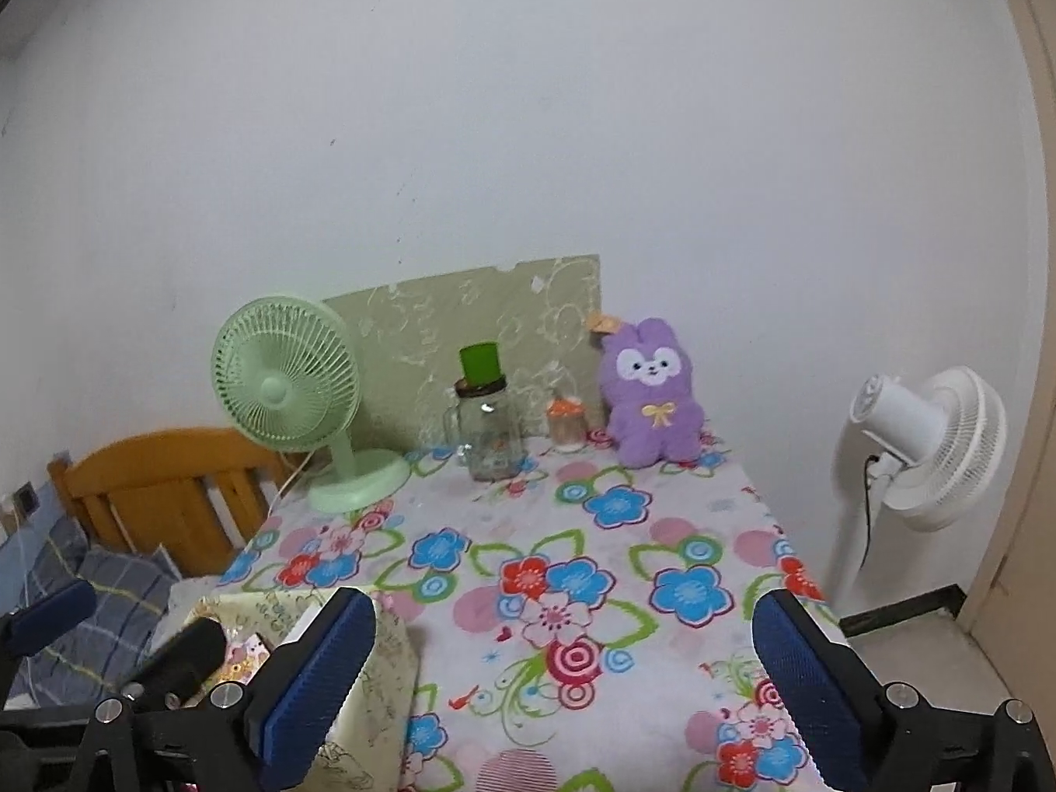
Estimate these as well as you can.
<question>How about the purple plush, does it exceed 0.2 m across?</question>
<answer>no</answer>
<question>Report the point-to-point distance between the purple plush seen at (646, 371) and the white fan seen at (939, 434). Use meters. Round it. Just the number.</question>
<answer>0.49</answer>
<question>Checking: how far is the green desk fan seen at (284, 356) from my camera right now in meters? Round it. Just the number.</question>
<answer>0.50</answer>
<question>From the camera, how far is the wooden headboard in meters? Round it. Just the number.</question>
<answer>0.76</answer>
